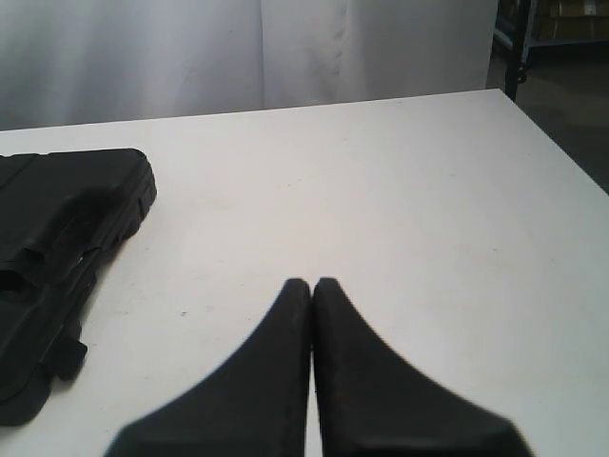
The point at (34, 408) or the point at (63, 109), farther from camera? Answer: the point at (63, 109)
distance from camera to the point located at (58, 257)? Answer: 35.2 cm
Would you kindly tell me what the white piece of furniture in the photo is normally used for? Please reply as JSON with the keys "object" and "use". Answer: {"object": "table", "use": "holding things on a flat surface to work on"}
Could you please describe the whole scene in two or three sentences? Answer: A plain white tabletop fills most of the view, with a bulky black object at its left edge and a dark, pointed shape rising from the bottom centre. Behind the table is a smooth, pale grey surface. At the top right, a dark frame or shelf-like structure stands in the background.
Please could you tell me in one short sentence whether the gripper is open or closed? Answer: The gripper looks closed, with its two dark fingers meeting along a thin line.
